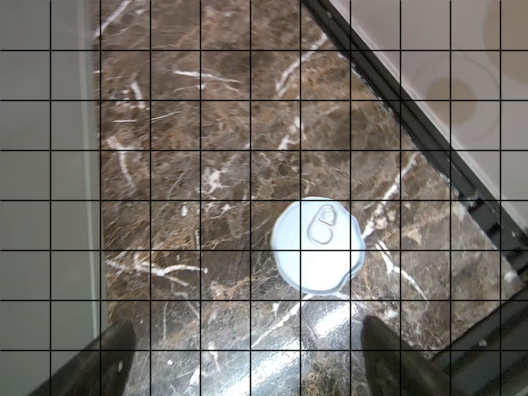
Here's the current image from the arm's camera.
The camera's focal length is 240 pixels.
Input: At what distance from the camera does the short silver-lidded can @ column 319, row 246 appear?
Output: 0.199 m
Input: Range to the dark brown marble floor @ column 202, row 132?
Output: 0.279 m
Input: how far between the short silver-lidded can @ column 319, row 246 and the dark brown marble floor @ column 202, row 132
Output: 0.181 m
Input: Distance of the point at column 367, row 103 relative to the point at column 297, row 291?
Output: 0.213 m
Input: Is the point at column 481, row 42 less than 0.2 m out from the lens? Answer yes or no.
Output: No
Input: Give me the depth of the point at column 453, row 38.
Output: 0.263 m
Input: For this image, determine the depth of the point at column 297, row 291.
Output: 0.252 m
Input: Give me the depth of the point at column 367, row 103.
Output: 0.281 m
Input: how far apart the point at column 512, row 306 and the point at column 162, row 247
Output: 0.360 m
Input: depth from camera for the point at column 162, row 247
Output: 0.259 m
